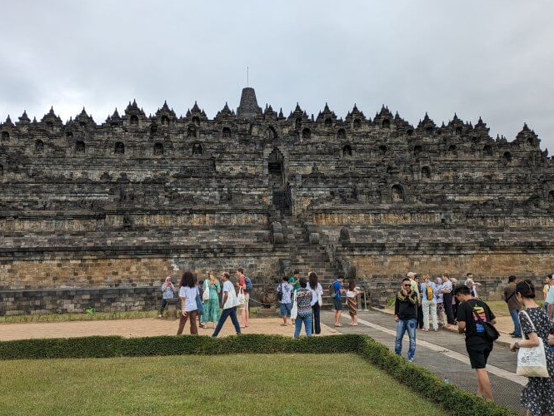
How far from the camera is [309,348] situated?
1046cm

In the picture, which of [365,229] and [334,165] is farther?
[334,165]

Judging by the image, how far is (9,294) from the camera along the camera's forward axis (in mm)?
18019

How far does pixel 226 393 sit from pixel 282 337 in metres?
3.66

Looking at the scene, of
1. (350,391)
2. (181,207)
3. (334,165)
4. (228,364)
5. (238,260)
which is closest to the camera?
(350,391)

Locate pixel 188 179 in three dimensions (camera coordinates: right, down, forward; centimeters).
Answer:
(-670, -217, 3421)

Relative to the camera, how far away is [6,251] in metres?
21.2

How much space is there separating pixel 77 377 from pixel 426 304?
33.5 ft

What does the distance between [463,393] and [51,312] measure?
55.0 feet

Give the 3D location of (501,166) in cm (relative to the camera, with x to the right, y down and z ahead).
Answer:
(2150, -395, 4384)

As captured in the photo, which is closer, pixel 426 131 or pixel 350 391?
pixel 350 391

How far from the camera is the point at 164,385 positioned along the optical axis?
24.9 ft

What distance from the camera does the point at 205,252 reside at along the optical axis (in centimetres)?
2231

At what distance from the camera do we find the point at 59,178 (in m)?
35.0

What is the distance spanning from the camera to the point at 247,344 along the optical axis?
34.5 ft

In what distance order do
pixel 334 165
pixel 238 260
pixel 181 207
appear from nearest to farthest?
pixel 238 260, pixel 181 207, pixel 334 165

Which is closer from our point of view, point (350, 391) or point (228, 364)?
point (350, 391)

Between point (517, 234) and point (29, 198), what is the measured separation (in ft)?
105

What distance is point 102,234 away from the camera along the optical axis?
2404 cm

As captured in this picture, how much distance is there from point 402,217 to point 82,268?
735 inches

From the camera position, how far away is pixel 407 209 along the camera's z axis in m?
28.5

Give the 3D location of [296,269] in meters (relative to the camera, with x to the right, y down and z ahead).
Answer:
(0.91, 2.98, 21.67)

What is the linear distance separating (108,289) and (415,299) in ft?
44.7
